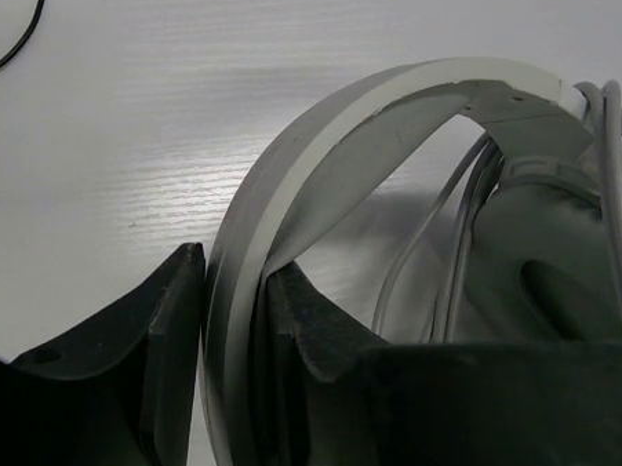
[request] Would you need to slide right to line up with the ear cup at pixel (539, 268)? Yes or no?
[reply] Yes.
